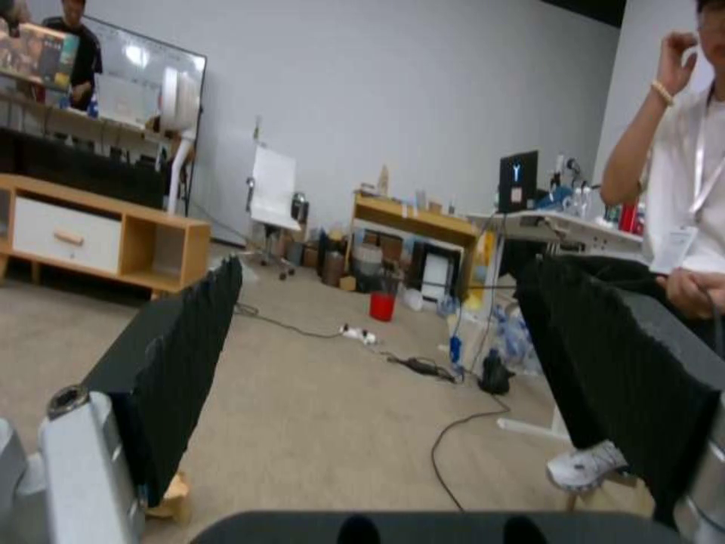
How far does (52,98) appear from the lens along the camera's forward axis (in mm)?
2820

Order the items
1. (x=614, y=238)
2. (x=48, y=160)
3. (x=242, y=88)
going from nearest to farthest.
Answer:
(x=614, y=238)
(x=48, y=160)
(x=242, y=88)

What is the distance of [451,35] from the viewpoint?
15.512 feet

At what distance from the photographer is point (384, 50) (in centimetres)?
465.9

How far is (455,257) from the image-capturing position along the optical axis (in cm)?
399.5

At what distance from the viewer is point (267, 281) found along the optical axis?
3146 millimetres

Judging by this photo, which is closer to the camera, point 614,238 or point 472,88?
point 614,238

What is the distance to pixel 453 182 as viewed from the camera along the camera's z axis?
4.895 m

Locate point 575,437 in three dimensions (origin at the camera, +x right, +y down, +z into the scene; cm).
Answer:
(59.6, 36.0, 103.5)

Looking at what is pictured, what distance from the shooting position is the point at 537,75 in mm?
4896

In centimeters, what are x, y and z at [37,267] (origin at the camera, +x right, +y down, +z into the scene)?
(-166.9, -0.5, 185.2)

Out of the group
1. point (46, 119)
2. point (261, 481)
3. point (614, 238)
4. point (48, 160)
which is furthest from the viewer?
point (46, 119)

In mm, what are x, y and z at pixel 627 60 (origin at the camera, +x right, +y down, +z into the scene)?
(2645, -1574, 3686)

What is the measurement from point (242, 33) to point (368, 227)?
92.43 inches

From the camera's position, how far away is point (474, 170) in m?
4.908

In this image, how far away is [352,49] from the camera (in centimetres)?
461.9

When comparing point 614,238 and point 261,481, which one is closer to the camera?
point 261,481

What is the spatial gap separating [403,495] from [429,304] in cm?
278.2

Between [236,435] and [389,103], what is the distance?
418.0 cm

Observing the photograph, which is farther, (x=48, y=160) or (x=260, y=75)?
(x=260, y=75)

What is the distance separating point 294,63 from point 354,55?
0.759 meters

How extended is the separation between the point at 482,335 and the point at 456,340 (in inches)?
5.83

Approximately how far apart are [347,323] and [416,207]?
1669 mm
